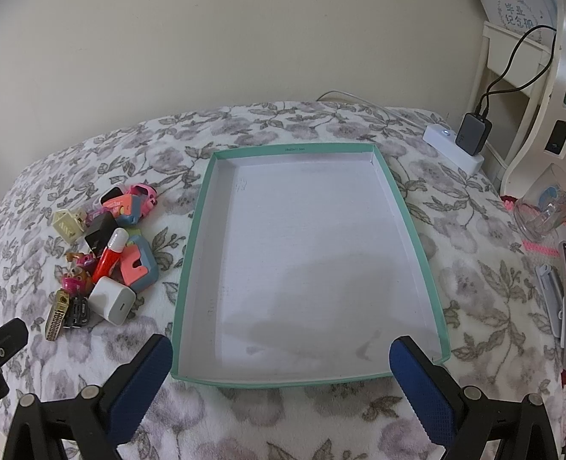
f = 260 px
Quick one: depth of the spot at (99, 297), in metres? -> That's 0.222 metres.
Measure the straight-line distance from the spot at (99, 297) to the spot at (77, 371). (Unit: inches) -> I'd say 3.7 inches.
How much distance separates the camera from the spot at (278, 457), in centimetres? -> Its depth is about 14.9 centimetres.
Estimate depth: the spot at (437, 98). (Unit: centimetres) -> 50.4 centimetres or so.
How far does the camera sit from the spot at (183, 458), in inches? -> The camera is 5.7 inches from the spot at (183, 458).
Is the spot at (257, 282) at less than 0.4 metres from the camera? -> Yes
